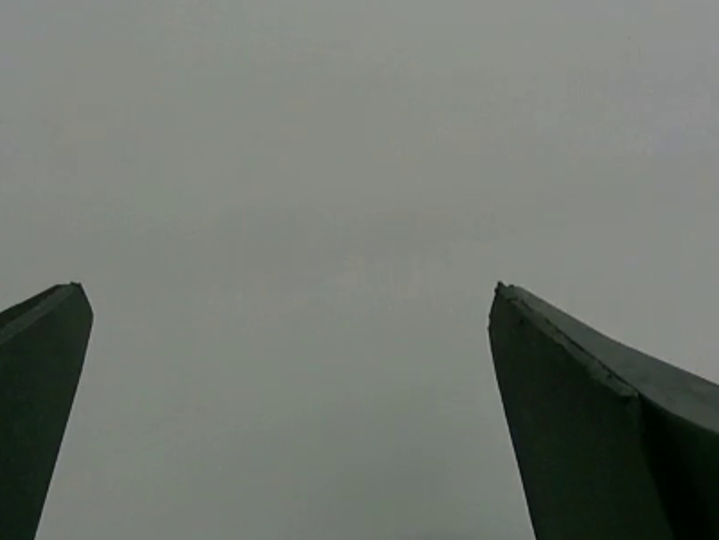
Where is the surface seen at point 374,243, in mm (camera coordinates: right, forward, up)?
(12, 600, 23)

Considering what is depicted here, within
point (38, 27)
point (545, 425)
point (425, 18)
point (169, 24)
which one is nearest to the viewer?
point (545, 425)

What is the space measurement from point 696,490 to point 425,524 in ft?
2.114

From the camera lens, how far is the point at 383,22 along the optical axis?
0.560m

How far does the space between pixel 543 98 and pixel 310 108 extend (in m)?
0.219

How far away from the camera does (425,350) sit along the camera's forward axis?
0.640 m

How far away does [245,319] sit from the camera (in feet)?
1.878

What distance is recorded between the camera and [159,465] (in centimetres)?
57.3

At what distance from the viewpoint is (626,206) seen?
2.250 feet

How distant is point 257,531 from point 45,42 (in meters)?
0.432

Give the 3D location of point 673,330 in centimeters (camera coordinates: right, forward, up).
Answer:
(31.7, 73.8, -5.9)

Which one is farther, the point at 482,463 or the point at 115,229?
the point at 482,463

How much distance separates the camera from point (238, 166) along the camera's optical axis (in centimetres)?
54.2

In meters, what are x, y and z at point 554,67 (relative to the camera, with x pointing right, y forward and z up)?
(0.173, 0.625, 0.180)

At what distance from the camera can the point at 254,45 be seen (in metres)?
0.526

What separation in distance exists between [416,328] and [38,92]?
1.190ft

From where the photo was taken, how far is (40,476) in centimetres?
12.6

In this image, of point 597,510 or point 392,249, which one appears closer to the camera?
point 597,510

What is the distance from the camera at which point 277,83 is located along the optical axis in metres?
0.539

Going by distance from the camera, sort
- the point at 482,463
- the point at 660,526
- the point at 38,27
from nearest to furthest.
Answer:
the point at 660,526 < the point at 38,27 < the point at 482,463

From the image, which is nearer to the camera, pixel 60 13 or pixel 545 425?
pixel 545 425

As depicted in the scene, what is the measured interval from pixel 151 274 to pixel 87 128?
12.0 cm

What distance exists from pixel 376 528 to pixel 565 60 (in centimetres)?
45.5
